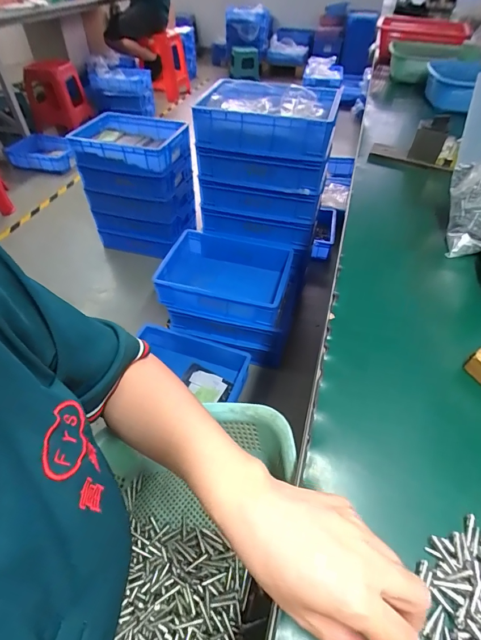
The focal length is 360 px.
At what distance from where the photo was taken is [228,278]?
4.395 ft

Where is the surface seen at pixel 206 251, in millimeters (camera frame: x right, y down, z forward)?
(-125, -255, 1317)

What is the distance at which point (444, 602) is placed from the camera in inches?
9.57

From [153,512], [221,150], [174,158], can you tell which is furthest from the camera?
[174,158]

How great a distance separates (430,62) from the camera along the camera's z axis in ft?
2.903

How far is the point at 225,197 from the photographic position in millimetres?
1178

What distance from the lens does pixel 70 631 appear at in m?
0.182

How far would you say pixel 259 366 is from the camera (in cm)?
123.9

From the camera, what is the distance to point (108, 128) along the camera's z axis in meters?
1.477

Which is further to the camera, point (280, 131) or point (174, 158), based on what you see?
point (174, 158)

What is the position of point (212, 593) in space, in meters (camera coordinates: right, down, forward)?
(-0.025, 0.252, 0.326)

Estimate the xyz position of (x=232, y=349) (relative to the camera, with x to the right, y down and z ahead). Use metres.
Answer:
(-0.026, 0.101, 1.204)

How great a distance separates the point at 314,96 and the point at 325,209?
693 mm

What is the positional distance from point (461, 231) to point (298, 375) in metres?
0.752

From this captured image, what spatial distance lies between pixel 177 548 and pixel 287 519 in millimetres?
193

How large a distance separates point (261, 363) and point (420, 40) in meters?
1.121

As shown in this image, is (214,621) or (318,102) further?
(318,102)

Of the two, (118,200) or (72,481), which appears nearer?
(72,481)

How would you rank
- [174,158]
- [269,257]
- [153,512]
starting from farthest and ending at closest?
1. [174,158]
2. [269,257]
3. [153,512]

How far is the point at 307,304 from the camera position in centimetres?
150.7

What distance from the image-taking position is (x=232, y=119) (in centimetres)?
99.2

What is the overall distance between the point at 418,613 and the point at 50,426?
24.0cm

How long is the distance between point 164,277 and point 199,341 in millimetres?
248
